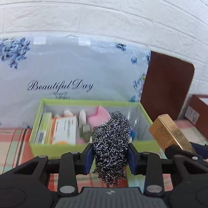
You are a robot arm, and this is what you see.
Query: between the flowered cushion at [63, 71] and the green box at [47, 149] which is further from camera
(1) the flowered cushion
(2) the green box
Result: (1) the flowered cushion
Query: If I'm looking through this camera, how far away is the white brick wall at [112, 6]?
(1) 0.186 m
(2) 0.314 m
Result: (2) 0.314 m
Query: Which one is deeper in the image, pixel [45, 199] or pixel [143, 37]?
(1) pixel [143, 37]
(2) pixel [45, 199]
Result: (1) pixel [143, 37]
Query: Measure the straight-line distance from pixel [131, 58] to the white brick wall at [112, 6].
(1) 0.149 m
(2) 0.298 m
Result: (1) 0.149 m
Query: Along the viewing direction, how far away is pixel [127, 10]?
(1) 0.563 m
(2) 0.190 m
(3) 0.327 m
(4) 0.111 m
Result: (3) 0.327 m
Query: What is the true 3D distance from the green box at [47, 149] to the flowered cushion at [63, 71]?
(1) 0.103 m
(2) 0.189 m
Result: (2) 0.189 m
